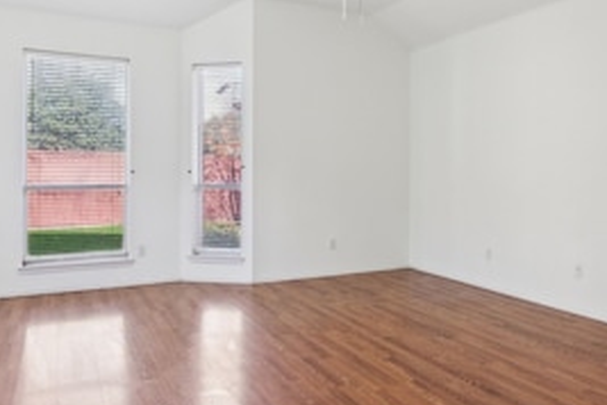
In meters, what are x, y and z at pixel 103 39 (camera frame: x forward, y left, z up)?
(6.84, 1.97, 1.72)

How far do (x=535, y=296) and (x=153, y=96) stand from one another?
4.64 m

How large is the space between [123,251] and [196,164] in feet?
3.91

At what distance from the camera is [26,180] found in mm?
6664

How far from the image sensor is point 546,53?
16.8 feet

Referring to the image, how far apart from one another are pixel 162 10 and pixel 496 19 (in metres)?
3.51

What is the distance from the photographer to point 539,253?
525cm

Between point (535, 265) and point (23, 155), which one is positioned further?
point (23, 155)

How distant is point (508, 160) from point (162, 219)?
3872 millimetres

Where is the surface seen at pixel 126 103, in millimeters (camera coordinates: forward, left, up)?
(6972, 1786, 1080)

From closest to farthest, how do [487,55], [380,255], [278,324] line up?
[278,324]
[487,55]
[380,255]

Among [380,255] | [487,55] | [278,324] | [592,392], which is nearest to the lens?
[592,392]

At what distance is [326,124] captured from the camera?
6.90m

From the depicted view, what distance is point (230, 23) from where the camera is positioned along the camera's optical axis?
6.71 meters

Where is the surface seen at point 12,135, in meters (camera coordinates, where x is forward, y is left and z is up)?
(6.60, 2.70, 0.67)

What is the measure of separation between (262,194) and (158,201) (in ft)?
4.00

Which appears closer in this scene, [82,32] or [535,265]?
[535,265]

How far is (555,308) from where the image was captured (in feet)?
16.4

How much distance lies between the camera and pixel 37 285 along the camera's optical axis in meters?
6.72

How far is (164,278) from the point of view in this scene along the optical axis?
709 centimetres

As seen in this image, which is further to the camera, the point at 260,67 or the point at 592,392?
the point at 260,67

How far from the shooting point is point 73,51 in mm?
6747

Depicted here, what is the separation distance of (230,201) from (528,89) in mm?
3479
